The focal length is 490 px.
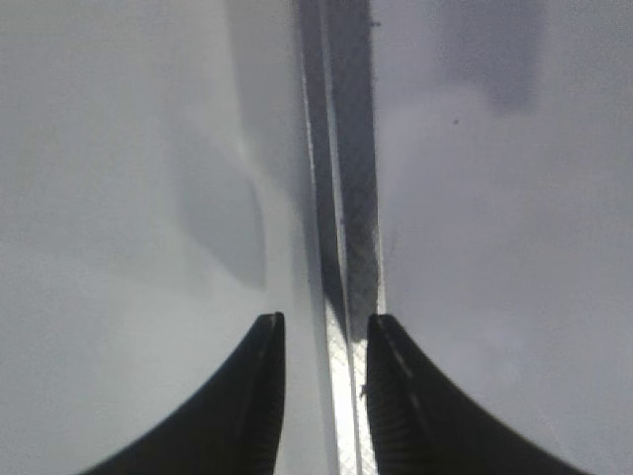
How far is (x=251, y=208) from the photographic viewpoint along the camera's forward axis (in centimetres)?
12.6

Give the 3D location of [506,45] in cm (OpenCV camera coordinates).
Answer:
(4.5, -4.2, 11.6)

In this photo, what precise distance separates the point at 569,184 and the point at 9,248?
14.6 centimetres

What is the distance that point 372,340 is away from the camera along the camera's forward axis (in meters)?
0.107

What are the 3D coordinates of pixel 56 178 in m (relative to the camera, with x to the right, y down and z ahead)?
(-0.065, -0.011, 0.122)

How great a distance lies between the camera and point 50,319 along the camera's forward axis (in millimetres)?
133

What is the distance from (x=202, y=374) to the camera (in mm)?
141

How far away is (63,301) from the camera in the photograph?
0.433 feet

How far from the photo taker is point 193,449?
66mm

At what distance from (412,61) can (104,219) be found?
8.7 cm

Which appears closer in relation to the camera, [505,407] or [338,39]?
[338,39]

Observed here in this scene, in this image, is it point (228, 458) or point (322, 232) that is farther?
point (322, 232)

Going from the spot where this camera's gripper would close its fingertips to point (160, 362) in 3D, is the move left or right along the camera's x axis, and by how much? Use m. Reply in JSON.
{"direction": "left", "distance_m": 0.047}

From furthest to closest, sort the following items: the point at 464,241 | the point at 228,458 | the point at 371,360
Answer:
the point at 464,241 → the point at 371,360 → the point at 228,458

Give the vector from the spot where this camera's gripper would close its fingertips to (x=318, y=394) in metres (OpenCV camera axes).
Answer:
(-0.002, 0.016, 0.024)

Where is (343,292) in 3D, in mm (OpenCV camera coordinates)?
(7, 20, 134)

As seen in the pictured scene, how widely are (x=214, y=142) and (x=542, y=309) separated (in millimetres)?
100

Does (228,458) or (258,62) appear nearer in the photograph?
(228,458)

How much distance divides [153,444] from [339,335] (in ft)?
0.251

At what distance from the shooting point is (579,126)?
0.122m

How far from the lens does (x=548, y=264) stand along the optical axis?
0.133 m

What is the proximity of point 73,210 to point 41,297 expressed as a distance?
1.05 inches

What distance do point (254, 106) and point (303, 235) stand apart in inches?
1.39

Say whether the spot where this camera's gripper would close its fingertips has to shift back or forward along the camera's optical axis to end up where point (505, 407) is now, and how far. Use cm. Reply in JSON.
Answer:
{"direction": "forward", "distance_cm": 2.6}

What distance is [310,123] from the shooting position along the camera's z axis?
12.0cm

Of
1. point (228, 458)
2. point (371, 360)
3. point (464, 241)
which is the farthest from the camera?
point (464, 241)

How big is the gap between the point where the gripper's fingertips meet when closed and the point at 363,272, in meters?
0.027
